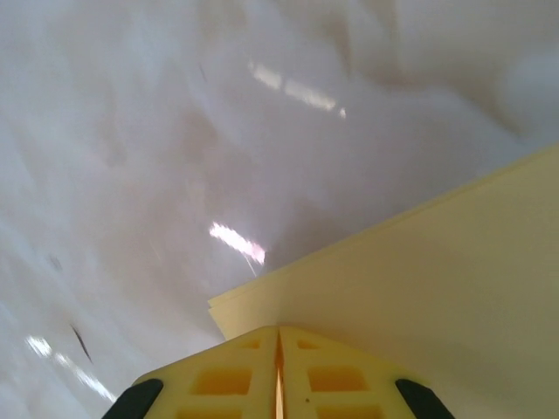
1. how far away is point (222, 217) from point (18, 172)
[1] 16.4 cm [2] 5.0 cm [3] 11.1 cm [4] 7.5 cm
4
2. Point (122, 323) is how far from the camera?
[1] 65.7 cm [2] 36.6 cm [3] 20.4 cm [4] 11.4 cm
4
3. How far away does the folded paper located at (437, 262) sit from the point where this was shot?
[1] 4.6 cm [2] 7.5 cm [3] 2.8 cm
2
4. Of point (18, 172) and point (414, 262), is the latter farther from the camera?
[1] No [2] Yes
1
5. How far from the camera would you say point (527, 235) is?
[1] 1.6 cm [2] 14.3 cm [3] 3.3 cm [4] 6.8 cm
4
